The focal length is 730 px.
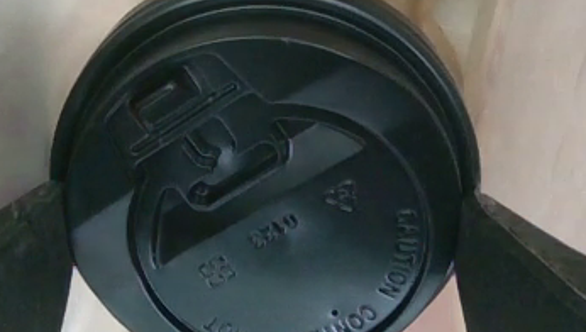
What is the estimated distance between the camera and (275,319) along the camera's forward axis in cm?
15.0

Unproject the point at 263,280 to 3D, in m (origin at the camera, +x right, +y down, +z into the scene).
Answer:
(-0.006, 0.022, 0.147)

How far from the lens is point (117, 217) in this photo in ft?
0.458

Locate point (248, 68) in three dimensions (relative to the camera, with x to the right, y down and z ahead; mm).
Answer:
(-8, -17, 129)

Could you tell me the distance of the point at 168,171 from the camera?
5.39 inches

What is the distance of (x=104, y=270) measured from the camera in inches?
5.68

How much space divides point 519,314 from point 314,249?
44mm

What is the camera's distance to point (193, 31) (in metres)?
0.131

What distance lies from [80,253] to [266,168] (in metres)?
0.040

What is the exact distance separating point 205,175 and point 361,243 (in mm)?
32

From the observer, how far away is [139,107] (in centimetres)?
13.2

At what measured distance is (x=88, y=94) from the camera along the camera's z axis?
0.135 meters

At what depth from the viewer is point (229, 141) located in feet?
0.445

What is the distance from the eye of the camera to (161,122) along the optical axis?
133 mm

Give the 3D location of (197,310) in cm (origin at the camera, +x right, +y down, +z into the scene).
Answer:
(-1.9, 2.9, 14.9)

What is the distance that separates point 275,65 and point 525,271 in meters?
0.054
